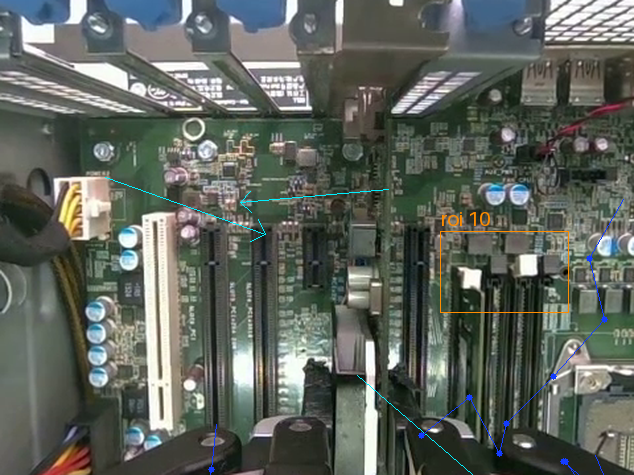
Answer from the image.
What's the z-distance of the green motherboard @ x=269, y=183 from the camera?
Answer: 21.0 centimeters
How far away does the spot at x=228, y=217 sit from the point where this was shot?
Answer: 21.2 centimeters
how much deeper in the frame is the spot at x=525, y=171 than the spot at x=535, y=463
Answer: 11.5 centimeters
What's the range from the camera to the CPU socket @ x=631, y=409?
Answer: 21.5 centimeters
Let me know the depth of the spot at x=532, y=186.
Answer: 20.7 centimeters
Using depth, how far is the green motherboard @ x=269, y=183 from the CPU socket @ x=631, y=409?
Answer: 17.9 centimeters
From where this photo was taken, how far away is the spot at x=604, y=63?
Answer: 18.3 centimeters
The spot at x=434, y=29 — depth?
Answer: 9.7 centimeters
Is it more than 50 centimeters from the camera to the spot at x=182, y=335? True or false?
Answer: False
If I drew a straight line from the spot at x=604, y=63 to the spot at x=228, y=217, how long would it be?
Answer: 15.3 centimeters
